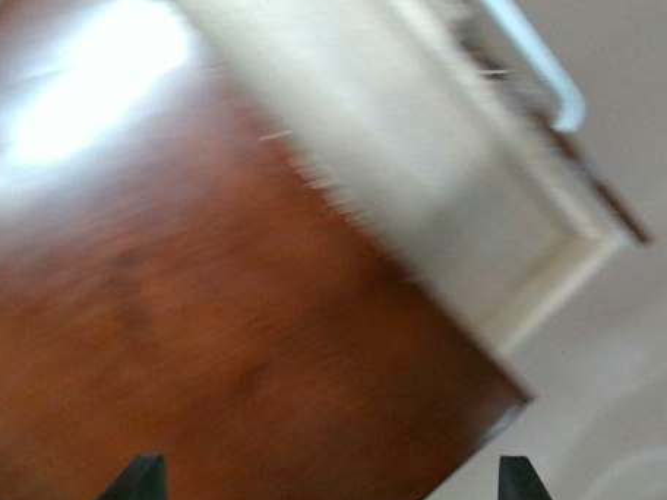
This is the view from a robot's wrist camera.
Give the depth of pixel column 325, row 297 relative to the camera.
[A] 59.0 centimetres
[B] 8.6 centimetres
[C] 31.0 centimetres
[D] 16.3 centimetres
[C]
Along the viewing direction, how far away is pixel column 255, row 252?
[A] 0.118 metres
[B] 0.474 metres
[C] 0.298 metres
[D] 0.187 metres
[C]
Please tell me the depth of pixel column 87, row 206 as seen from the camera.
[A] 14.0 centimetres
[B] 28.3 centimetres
[B]
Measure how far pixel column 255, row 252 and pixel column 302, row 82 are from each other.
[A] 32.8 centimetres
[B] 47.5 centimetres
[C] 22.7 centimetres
[C]
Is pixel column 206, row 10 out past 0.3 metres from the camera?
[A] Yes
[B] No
[A]
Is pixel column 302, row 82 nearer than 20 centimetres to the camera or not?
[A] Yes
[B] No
[B]
